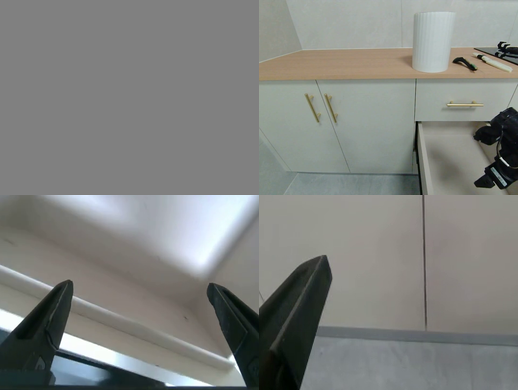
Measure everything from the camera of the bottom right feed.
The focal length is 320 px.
distance from camera to the closed cabinet doors at column 504, row 206?
(A) 113.1 cm
(B) 52.5 cm
(C) 243.5 cm
(D) 24.4 cm
(B) 52.5 cm
Could you estimate how far point column 341, row 251 is from the camera?
(A) 65.0 cm
(B) 16.4 cm
(C) 26.0 cm
(D) 41.1 cm
(A) 65.0 cm
Depth to point column 297, row 202, please.
(A) 126.2 cm
(B) 58.7 cm
(B) 58.7 cm
Which one is deeper in the image, point column 268, row 277 or point column 420, row 219?
(A) point column 268, row 277
(B) point column 420, row 219
(A) point column 268, row 277
What distance separates the closed cabinet doors at column 504, row 206 from point column 268, row 277?
(A) 52.3 cm
(B) 31.7 cm
(A) 52.3 cm
How far is point column 506, row 235 located from point column 420, row 219?
(A) 35.8 cm
(B) 77.3 cm
(C) 7.7 cm
(D) 16.6 cm
(D) 16.6 cm
Need depth of point column 506, row 235 from the camera.
(A) 26.3 cm
(B) 56.4 cm
(B) 56.4 cm
